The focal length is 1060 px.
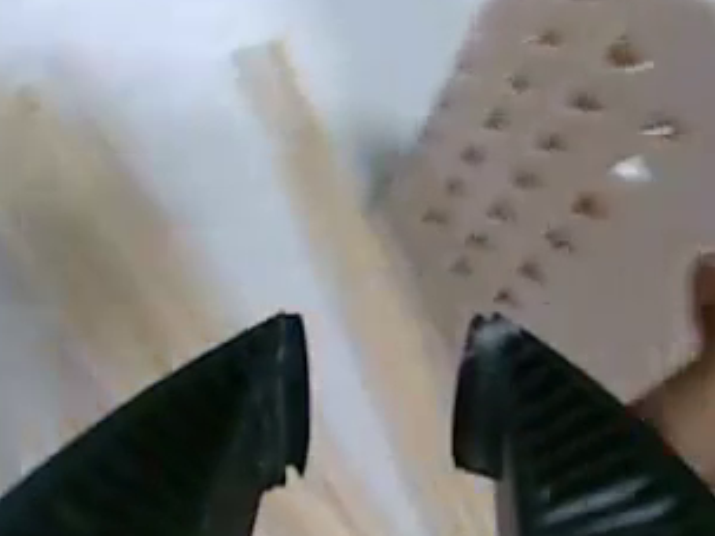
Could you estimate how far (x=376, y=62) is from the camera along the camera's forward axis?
33.5 cm

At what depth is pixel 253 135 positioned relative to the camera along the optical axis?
30.9cm

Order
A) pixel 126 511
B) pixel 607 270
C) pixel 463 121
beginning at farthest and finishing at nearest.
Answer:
1. pixel 463 121
2. pixel 607 270
3. pixel 126 511

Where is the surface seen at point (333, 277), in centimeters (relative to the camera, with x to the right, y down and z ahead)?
(-0.7, 0.3, 29.5)

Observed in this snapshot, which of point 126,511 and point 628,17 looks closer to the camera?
point 126,511

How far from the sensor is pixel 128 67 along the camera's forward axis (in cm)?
30.8

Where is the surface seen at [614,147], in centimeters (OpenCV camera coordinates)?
(4.8, -2.3, 19.7)

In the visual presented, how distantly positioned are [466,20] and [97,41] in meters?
0.122

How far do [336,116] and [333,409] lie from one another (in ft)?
0.304

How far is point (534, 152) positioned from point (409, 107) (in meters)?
0.112

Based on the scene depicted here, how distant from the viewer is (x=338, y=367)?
0.284 metres

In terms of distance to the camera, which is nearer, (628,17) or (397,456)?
(628,17)

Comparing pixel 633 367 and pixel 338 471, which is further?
pixel 338 471

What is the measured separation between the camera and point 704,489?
10.2 cm

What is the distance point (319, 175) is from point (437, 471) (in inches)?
3.57

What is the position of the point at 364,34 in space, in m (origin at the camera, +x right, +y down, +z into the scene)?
(0.002, -0.075, 0.339)

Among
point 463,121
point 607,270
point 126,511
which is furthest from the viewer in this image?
point 463,121

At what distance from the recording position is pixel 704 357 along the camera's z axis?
0.195 metres

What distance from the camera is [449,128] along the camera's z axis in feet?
0.837

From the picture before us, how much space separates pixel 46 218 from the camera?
0.915ft

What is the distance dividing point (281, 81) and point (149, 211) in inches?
2.44

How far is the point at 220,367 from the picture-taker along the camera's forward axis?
0.411 feet
